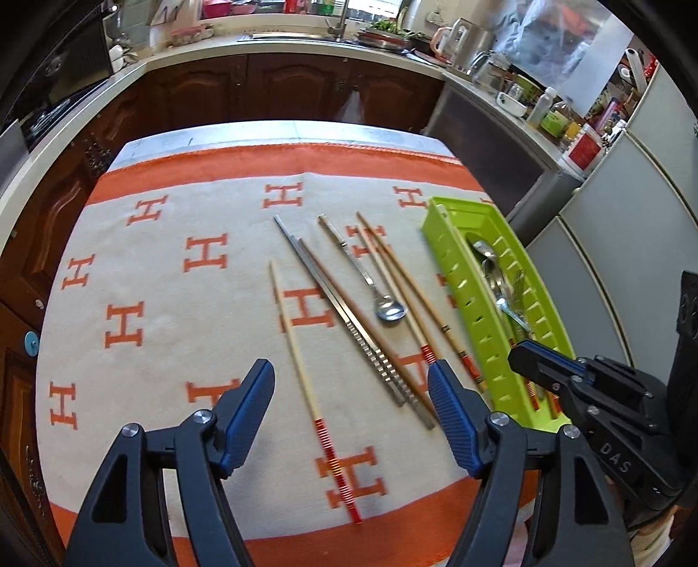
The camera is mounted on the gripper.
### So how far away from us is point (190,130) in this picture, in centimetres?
approximately 35.1 centimetres

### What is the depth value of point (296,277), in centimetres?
approximately 24.5 centimetres

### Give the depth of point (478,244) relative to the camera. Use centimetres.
approximately 31.3 centimetres

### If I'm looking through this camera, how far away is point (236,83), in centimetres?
approximately 61.5 centimetres

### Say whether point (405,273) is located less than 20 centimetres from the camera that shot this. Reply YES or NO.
NO

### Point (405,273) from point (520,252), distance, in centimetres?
approximately 16.3 centimetres

